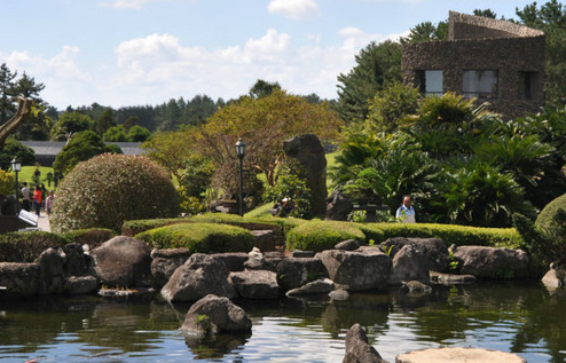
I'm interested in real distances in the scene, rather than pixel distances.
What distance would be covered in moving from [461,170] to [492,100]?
1882 centimetres

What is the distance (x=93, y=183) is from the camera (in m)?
22.1

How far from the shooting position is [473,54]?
4188cm

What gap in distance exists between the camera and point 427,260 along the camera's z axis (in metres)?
18.9

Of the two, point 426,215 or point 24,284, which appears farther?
point 426,215

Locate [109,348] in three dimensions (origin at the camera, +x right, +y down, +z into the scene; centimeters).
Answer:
(-247, 239, 1180)

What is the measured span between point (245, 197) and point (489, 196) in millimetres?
13688

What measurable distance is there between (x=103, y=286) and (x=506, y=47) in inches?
1180

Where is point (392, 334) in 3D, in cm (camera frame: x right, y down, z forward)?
(171, 240, 1261)

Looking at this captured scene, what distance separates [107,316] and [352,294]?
5305mm

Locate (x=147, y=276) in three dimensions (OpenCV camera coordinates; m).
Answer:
(-3.00, 2.11, 18.23)

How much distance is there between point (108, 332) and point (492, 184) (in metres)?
13.9

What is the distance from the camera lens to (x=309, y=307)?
15754 mm

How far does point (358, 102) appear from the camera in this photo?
225ft

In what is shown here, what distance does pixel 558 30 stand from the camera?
7242 cm

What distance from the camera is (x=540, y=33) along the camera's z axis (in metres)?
42.3

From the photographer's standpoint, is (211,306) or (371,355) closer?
(371,355)

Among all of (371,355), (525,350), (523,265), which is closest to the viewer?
(371,355)

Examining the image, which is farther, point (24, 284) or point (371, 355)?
point (24, 284)

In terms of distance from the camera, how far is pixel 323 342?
12.1m

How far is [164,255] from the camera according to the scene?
59.9 feet

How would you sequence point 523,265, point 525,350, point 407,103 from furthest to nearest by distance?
point 407,103 > point 523,265 > point 525,350

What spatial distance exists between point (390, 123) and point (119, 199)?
20459 millimetres
